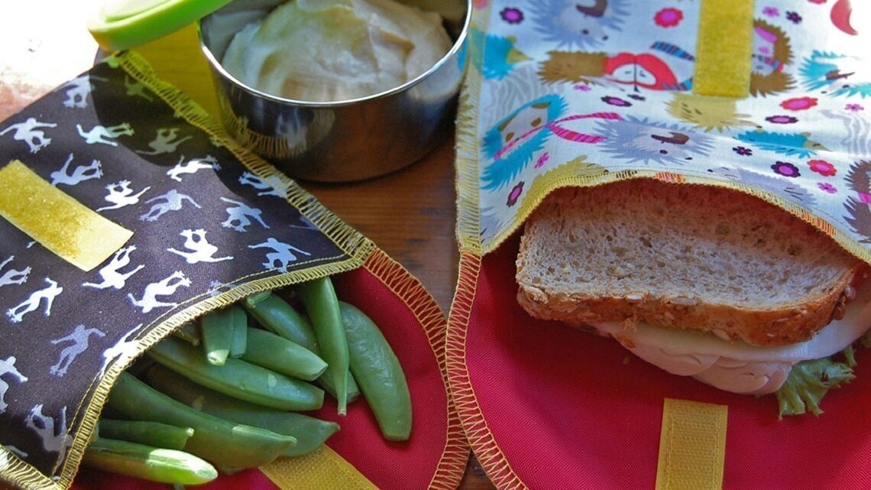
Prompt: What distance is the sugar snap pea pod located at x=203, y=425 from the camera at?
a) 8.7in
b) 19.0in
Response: b

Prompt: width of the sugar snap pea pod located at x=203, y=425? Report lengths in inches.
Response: 0.6in

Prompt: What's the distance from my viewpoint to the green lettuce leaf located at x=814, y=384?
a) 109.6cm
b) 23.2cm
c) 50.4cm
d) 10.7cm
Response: c

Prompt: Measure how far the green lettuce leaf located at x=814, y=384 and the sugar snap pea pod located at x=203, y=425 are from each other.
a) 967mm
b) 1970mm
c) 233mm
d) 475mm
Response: c

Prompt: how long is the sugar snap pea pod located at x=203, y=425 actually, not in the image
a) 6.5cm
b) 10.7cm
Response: a

